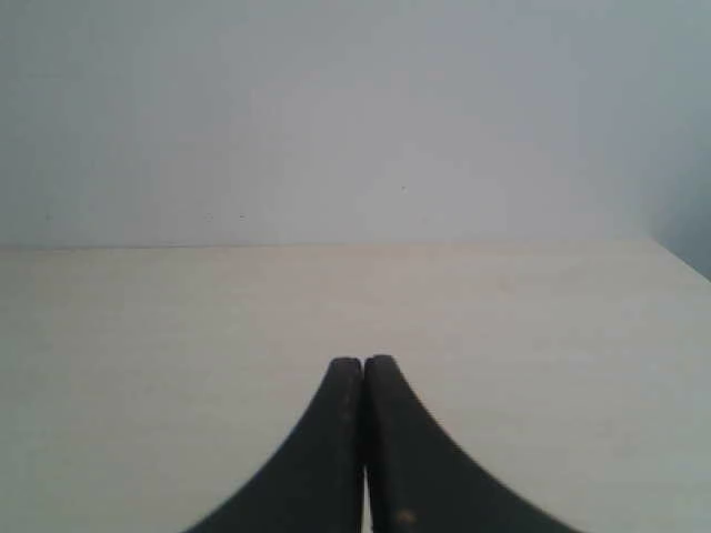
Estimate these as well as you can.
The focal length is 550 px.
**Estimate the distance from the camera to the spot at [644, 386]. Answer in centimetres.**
~44.6 centimetres

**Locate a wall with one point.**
[356, 111]

